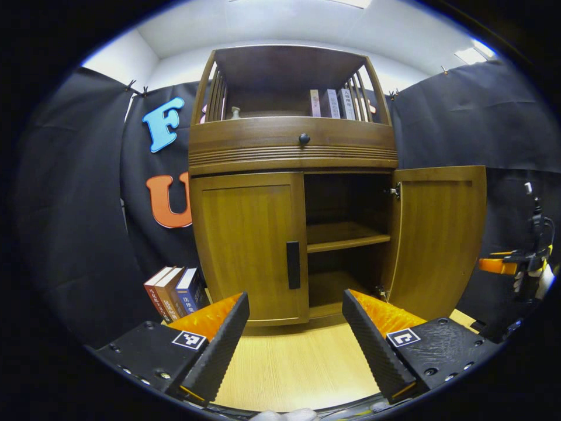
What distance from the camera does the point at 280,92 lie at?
701 millimetres

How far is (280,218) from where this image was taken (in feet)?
1.39

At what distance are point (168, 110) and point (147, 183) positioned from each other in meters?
0.45

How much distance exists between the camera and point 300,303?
469 millimetres

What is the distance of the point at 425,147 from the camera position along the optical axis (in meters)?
0.82

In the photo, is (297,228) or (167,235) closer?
(297,228)

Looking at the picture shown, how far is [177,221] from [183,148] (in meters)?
0.40

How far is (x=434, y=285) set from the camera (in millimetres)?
280

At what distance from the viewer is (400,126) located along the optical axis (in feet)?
3.20

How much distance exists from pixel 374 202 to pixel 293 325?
567 mm

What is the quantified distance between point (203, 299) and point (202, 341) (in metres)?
0.57

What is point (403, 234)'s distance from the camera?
412 millimetres

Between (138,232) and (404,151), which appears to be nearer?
(138,232)

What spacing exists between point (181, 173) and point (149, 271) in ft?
2.04

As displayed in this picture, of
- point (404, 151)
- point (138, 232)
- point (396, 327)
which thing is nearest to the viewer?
point (396, 327)

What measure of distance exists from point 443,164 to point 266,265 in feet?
3.56

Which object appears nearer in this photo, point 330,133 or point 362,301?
point 362,301

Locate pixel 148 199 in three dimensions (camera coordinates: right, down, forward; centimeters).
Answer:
(-66.7, -6.4, 76.9)

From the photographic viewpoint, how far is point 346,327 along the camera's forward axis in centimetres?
50.0

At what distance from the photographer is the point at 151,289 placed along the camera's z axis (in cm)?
39.7

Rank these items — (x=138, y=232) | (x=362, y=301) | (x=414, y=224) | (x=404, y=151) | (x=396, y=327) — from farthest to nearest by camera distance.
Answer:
(x=404, y=151), (x=138, y=232), (x=414, y=224), (x=362, y=301), (x=396, y=327)

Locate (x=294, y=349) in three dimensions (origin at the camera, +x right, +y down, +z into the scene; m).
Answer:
(0.031, 0.491, 0.428)

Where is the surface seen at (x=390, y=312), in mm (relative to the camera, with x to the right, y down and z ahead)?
(71, 77, 91)
